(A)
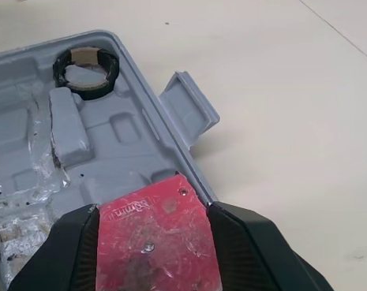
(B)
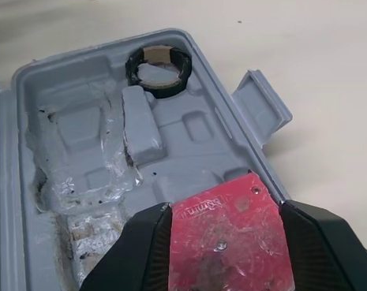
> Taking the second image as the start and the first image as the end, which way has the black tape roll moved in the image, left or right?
Left
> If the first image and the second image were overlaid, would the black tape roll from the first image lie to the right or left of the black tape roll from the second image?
Left
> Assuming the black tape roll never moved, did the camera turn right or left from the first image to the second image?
Left
